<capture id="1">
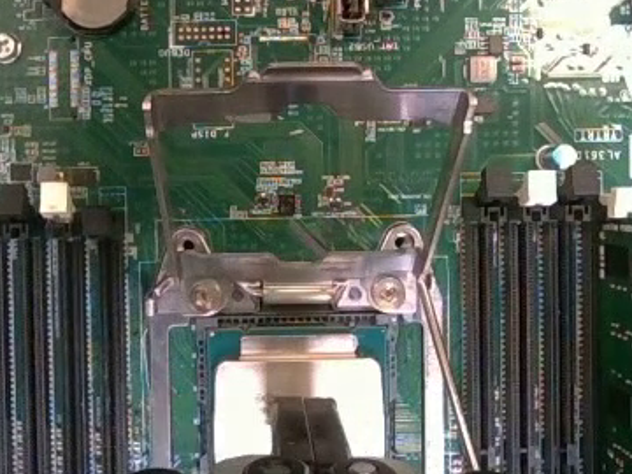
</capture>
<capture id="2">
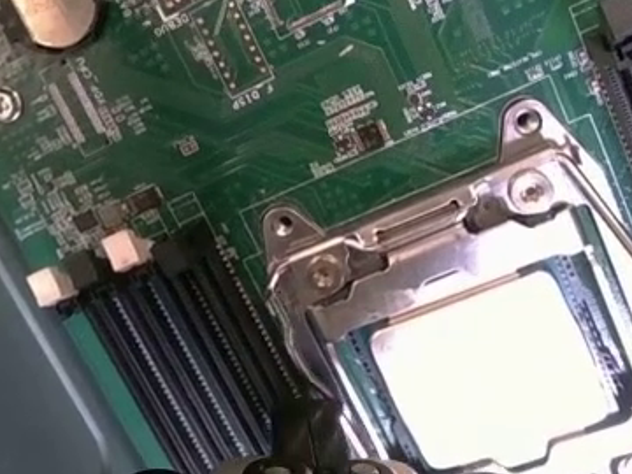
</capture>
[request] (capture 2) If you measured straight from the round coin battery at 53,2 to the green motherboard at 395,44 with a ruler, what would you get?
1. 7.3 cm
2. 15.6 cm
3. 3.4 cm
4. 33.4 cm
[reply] 1
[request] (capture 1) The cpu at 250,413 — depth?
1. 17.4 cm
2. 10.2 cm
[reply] 1
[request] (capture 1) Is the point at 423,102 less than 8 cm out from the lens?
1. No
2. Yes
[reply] 1
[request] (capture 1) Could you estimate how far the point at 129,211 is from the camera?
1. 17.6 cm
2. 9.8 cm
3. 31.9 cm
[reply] 1
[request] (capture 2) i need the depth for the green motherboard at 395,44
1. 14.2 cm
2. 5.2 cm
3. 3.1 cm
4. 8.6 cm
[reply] 1
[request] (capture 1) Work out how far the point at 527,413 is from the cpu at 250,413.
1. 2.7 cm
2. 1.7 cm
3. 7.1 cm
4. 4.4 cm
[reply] 3
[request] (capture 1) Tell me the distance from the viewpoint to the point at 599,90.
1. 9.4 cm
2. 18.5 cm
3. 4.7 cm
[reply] 2
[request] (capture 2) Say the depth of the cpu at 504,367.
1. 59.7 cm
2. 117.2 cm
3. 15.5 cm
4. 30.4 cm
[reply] 3
